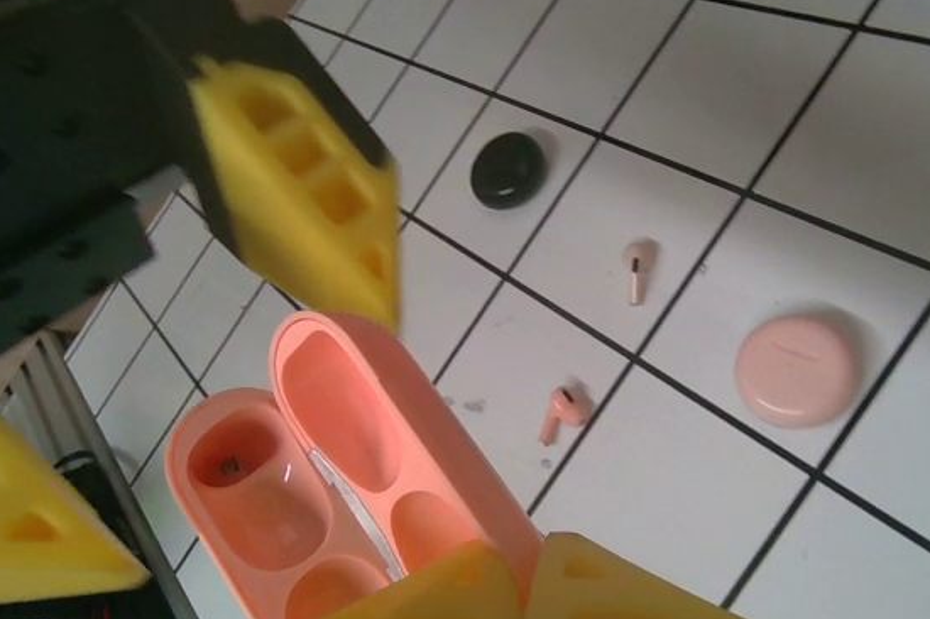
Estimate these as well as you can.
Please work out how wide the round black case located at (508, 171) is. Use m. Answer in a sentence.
The breadth of the round black case located at (508, 171) is about 0.048 meters.
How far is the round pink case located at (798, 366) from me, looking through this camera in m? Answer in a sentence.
Looking through the camera, the round pink case located at (798, 366) is about 0.276 meters away.
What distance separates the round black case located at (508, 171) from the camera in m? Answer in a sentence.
The picture puts the round black case located at (508, 171) at a depth of 0.399 meters.
